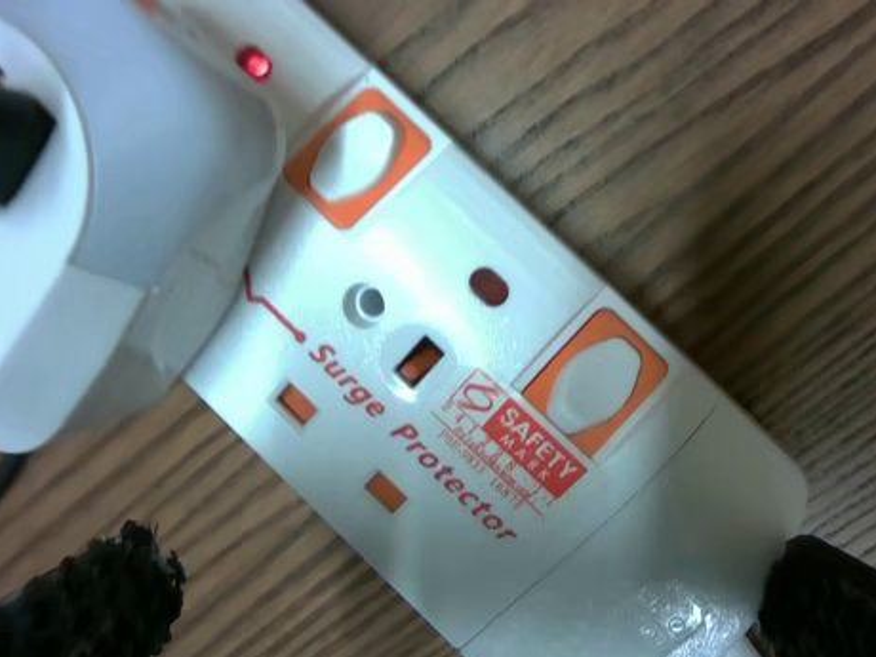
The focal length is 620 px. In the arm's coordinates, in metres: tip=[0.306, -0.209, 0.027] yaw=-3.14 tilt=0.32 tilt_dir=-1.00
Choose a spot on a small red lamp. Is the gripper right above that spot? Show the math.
Small red lamp: pixel (258, 61)
Where the gripper would land: (489, 537)
Error right in the picture: about -0.040 m
Error up in the picture: about 0.079 m
Picture right, in the arm's axes = (cos(yaw), sin(yaw)) = (cos(-3.14), sin(-3.14)) = (-1.000, -0.002)
Picture up, in the arm's axes = (-sin(yaw), cos(yaw)) = (0.002, -1.000)
Move = error right * picture right + error up * picture up = -0.040 * (-1.000, -0.002) + 0.079 * (0.002, -1.000) = (0.040, -0.079) m
Target = tip + move = (0.306, -0.209) + (0.040, -0.079) = (0.346, -0.288) m
Length of the move = sqrt(0.040^2 + (-0.079)^2) = 0.089 m
Lined up (within 0.02 m)? 0.089 >= 0.02, so no
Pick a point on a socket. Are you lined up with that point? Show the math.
Socket: pixel (446, 457)
Where the gripper would land: (489, 537)
Error right in the picture: about -0.007 m
Error up in the picture: about 0.014 m
Picture right, in the arm's axes = (cos(yaw), sin(yaw)) = (cos(-3.14), sin(-3.14)) = (-1.000, -0.002)
Picture up, in the arm's axes = (-sin(yaw), cos(yaw)) = (0.002, -1.000)
Move = error right * picture right + error up * picture up = -0.007 * (-1.000, -0.002) + 0.014 * (0.002, -1.000) = (0.007, -0.014) m
Target = tip + move = (0.306, -0.209) + (0.007, -0.014) = (0.313, -0.223) m
Length of the move = sqrt(0.007^2 + (-0.014)^2) = 0.016 m
Lined up (within 0.02 m)? 0.016 < 0.02, so yes
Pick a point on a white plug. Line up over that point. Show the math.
White plug: pixel (31, 227)
Where the gripper would land: (489, 537)
Error right in the picture: about -0.052 m
Error up in the picture: about 0.051 m
Picture right, in the arm's axes = (cos(yaw), sin(yaw)) = (cos(-3.14), sin(-3.14)) = (-1.000, -0.002)
Picture up, in the arm's axes = (-sin(yaw), cos(yaw)) = (0.002, -1.000)
Move = error right * picture right + error up * picture up = -0.052 * (-1.000, -0.002) + 0.051 * (0.002, -1.000) = (0.052, -0.051) m
Target = tip + move = (0.306, -0.209) + (0.052, -0.051) = (0.358, -0.260) m
Length of the move = sqrt(0.052^2 + (-0.051)^2) = 0.073 m
Lined up to begin with (within 0.02 m)? 0.073 >= 0.02, so no
